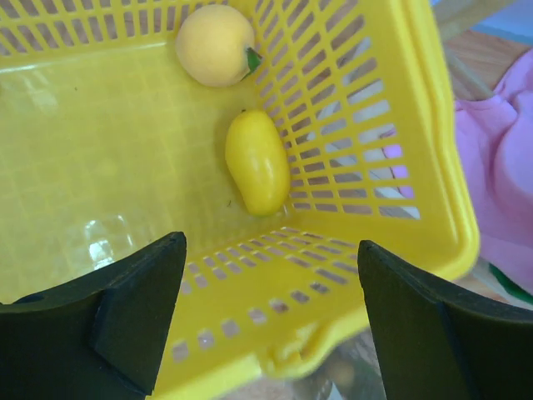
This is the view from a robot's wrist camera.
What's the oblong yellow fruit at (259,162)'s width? Around 6.6 centimeters.
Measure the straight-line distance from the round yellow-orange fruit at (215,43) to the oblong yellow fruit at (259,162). Around 12.6 centimeters.
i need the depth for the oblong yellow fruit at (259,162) Around 35.1 centimeters.
